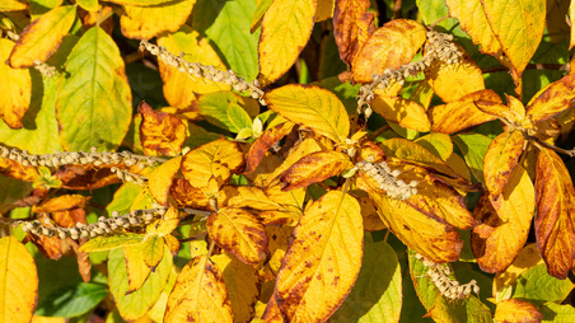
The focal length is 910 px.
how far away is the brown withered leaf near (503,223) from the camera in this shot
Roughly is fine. 19in, roughly.
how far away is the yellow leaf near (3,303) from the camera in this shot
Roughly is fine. 21in, roughly.
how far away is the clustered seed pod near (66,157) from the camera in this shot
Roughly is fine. 19in, roughly.
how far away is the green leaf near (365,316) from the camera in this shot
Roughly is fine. 20in, roughly.
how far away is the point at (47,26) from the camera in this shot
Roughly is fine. 21in, roughly.
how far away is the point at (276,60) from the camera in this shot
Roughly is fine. 20in, roughly.
